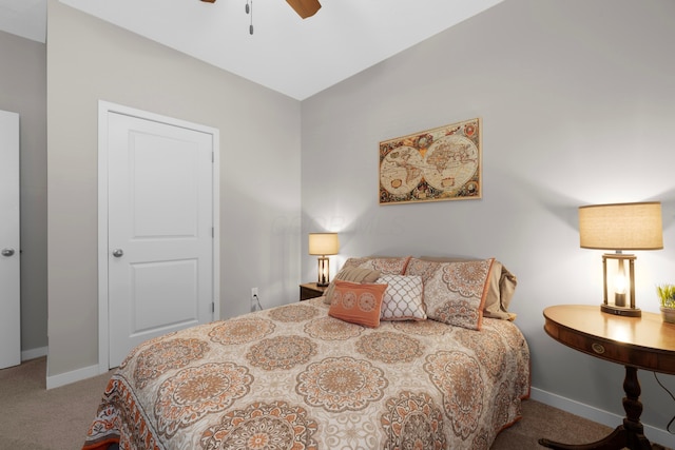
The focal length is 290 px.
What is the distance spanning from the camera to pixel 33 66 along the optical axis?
2.57 m

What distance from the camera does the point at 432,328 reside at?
170 cm

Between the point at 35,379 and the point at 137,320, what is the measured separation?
0.73 metres

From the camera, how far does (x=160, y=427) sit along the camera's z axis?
96 cm

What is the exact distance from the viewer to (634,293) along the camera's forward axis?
1.48m

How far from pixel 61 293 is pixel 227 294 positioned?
1.30m

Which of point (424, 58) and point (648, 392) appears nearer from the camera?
point (648, 392)

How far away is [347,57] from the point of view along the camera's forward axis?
9.14 feet

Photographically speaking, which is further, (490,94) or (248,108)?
(248,108)

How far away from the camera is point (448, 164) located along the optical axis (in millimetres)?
2346

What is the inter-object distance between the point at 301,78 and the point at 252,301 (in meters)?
2.55

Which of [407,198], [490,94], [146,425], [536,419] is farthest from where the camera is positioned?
[407,198]

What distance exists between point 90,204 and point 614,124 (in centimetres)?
362

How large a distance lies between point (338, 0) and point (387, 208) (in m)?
1.68

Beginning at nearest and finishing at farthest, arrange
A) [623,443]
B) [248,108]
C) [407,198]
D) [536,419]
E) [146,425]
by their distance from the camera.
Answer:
1. [146,425]
2. [623,443]
3. [536,419]
4. [407,198]
5. [248,108]

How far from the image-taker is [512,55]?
2037 mm

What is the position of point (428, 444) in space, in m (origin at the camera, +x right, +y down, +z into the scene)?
(0.31, 0.74, 0.99)

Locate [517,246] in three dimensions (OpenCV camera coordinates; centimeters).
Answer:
(125, 15, 202)

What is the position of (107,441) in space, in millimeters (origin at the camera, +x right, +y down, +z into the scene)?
(-1067, 1001, 1345)

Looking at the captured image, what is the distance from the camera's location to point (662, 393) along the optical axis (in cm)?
154

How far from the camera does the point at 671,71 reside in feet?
5.03

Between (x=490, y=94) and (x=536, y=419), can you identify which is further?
(x=490, y=94)

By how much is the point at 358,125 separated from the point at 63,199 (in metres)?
2.57
